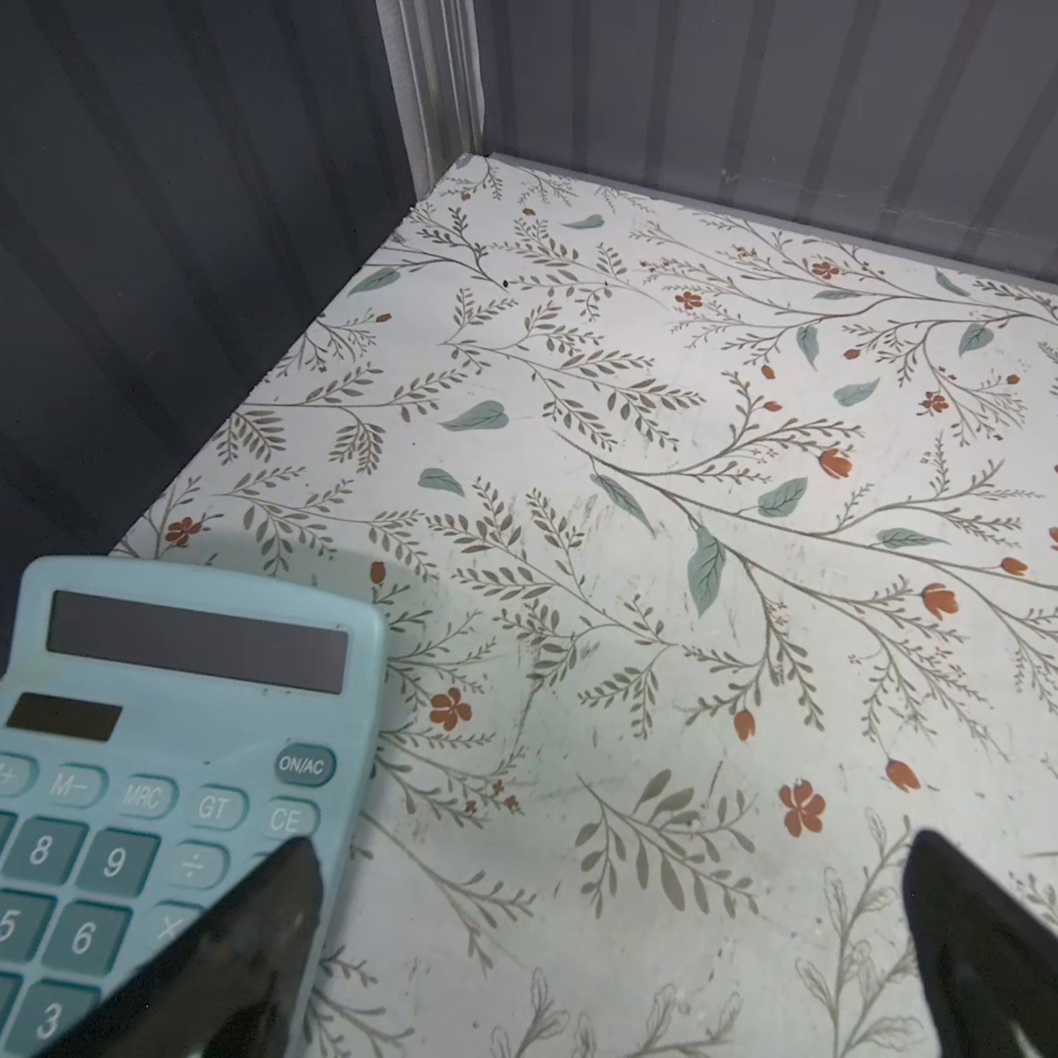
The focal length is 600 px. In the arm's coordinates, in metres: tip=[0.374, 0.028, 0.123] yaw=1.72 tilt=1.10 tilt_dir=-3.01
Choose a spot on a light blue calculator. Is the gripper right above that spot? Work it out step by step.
Light blue calculator: at (130, 805)
Where the gripper would land: (589, 932)
Error right in the image ≈ -0.135 m
Error up in the image ≈ 0.028 m
Image right, in the arm's axes = (cos(yaw), sin(yaw)) = (cos(1.72), sin(1.72)) = (-0.149, 0.989)
Image up, in the arm's axes = (-sin(yaw), cos(yaw)) = (-0.989, -0.149)
Move = error right × image right + error up × image up = -0.135 × (-0.149, 0.989) + 0.028 × (-0.989, -0.149) = (-0.008, -0.138) m
New position = tip + move = (0.374, 0.028) + (-0.008, -0.138) = (0.366, -0.110) m
Length of the move = √((-0.008)² + (-0.138)²) = 0.138 m
Lined up (within 0.02 m)? 0.138 ≥ 0.02, so no
